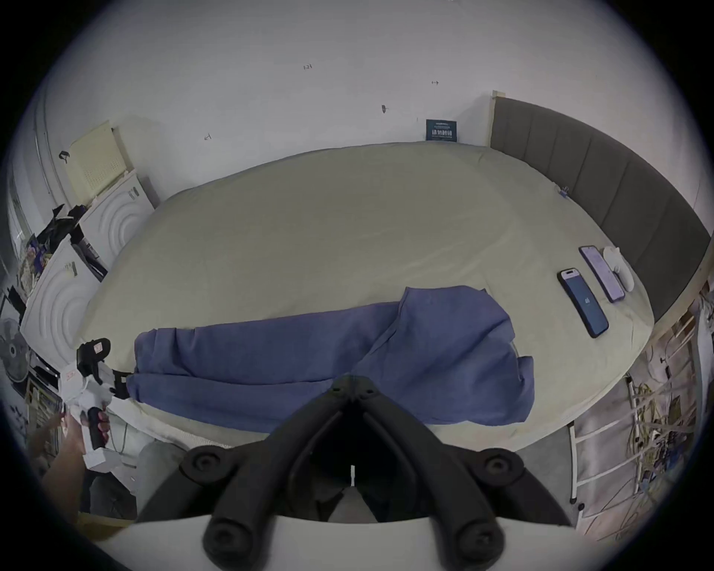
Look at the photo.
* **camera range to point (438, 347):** 20.3 cm
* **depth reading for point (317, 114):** 81.4 cm
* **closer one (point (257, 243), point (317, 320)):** point (317, 320)
